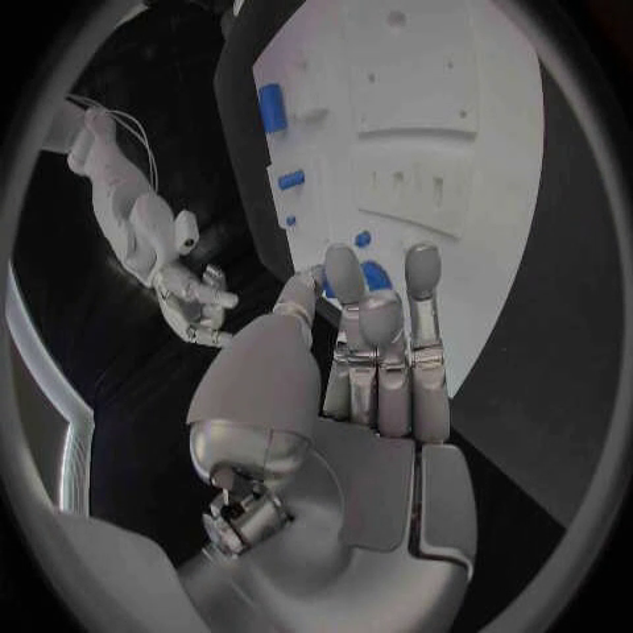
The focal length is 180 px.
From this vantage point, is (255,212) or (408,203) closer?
(408,203)

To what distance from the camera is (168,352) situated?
103.8 cm

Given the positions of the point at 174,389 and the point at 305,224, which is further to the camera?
the point at 174,389

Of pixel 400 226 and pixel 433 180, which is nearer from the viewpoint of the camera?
pixel 433 180

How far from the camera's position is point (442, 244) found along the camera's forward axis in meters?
0.136

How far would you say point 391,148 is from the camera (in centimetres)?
12.8

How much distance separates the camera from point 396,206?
14.9cm

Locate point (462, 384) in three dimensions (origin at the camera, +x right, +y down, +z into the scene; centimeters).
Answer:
(18.0, 6.9, 18.2)

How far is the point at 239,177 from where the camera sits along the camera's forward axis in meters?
0.471

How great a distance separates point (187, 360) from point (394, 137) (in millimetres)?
1304

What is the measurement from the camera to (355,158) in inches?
6.33

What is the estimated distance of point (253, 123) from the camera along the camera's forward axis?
0.930 feet

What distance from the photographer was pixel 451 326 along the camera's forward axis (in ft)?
0.538

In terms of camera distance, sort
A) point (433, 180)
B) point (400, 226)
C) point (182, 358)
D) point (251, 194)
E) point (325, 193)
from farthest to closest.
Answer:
point (182, 358) > point (251, 194) > point (325, 193) > point (400, 226) > point (433, 180)

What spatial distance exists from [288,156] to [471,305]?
297 mm

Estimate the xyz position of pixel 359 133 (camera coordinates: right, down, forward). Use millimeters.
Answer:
(39, -146, 143)

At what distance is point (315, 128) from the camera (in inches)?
6.99

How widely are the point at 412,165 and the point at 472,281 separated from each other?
0.317ft

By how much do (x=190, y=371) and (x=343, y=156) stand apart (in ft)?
3.871

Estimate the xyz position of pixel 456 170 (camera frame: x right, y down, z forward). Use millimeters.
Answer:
(101, -87, 95)

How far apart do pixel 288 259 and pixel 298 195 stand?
0.676 ft

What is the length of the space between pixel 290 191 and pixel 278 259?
0.840ft

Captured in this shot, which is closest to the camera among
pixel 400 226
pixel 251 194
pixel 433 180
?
pixel 433 180
